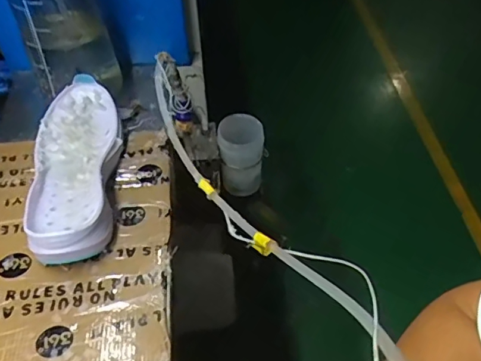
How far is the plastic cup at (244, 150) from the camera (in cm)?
78.4
